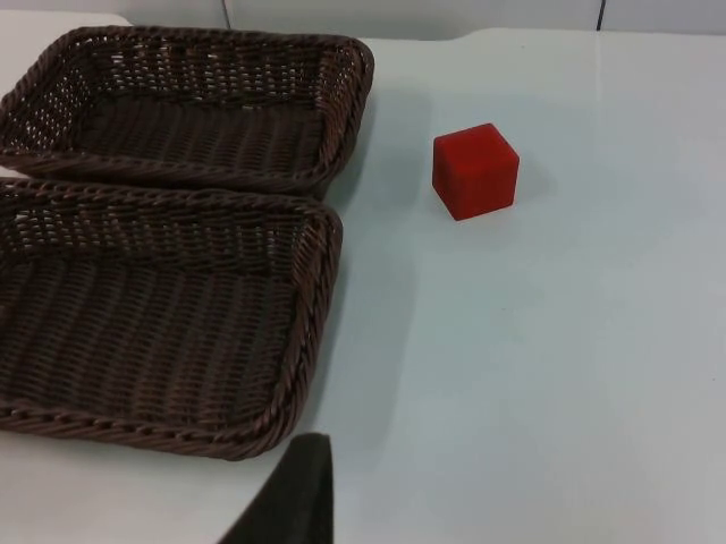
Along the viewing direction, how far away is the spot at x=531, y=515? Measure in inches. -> 15.2
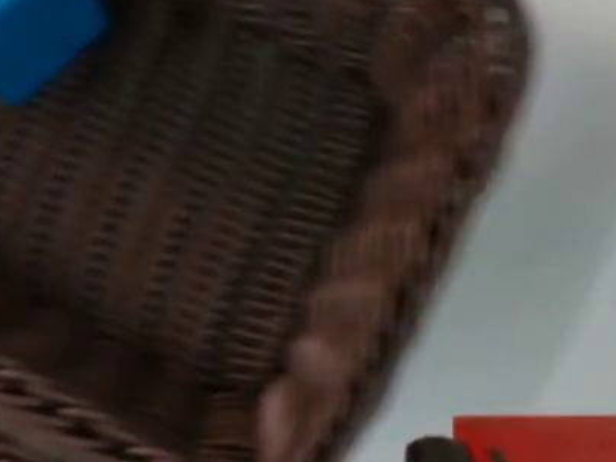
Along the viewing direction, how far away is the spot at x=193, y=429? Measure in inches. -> 11.2
